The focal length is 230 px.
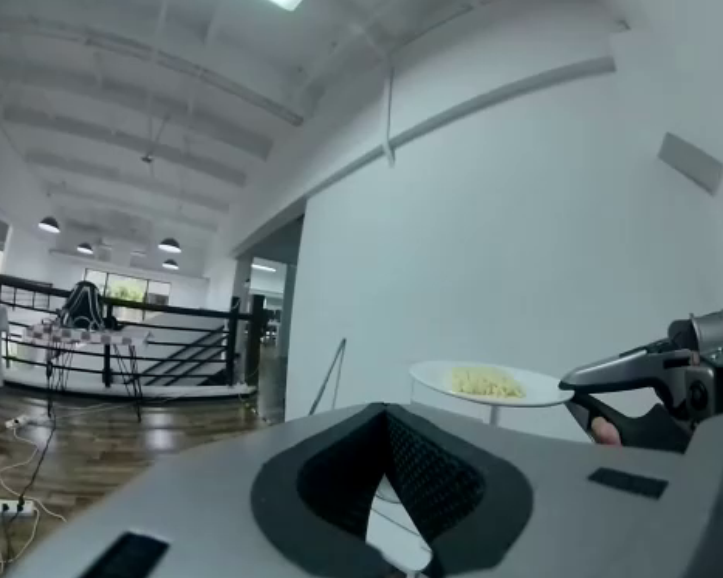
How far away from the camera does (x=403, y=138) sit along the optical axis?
123.1 cm

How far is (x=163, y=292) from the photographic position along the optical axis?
580.9cm

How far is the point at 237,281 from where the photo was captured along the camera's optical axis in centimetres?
436.6

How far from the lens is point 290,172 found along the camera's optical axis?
2352mm

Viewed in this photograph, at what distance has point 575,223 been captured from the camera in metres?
0.594

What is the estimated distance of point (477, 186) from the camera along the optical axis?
88.6 cm

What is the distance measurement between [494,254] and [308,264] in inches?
53.33

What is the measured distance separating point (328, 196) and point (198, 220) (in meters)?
4.963

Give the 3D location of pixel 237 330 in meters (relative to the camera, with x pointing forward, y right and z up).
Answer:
(3.046, -1.719, -0.573)

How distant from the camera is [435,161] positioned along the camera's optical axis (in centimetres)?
106.7

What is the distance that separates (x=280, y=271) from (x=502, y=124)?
16.050 ft

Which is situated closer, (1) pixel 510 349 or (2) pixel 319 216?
(1) pixel 510 349

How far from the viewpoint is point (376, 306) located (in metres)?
1.203

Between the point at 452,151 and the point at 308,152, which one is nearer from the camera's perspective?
the point at 452,151

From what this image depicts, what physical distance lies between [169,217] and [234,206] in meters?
2.032

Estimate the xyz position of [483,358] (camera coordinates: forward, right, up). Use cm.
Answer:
(76.9, 44.4, -25.7)

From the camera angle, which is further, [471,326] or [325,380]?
[325,380]

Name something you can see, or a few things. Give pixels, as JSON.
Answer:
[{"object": "plate", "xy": [489, 388]}]
